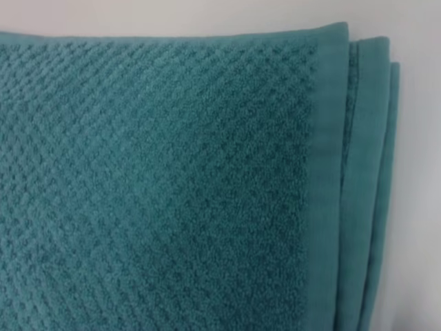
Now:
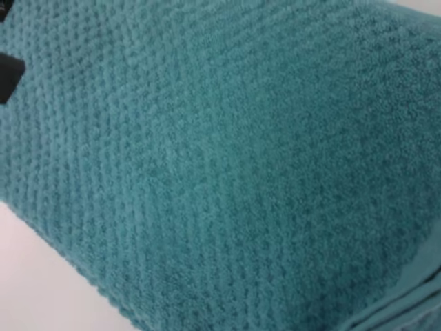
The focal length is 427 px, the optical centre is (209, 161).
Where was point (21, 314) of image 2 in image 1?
out of view
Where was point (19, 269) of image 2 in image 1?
out of view
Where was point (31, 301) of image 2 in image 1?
out of view
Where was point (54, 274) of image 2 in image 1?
out of view
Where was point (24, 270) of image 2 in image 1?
out of view
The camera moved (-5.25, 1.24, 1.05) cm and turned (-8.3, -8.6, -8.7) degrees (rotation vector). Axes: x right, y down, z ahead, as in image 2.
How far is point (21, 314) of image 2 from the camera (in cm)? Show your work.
Same point in image 1: out of view, so can't triangulate
Depth ≈ 24.4 cm
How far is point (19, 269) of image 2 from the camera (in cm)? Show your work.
Same point in image 1: out of view, so can't triangulate
Depth ≈ 24.4 cm
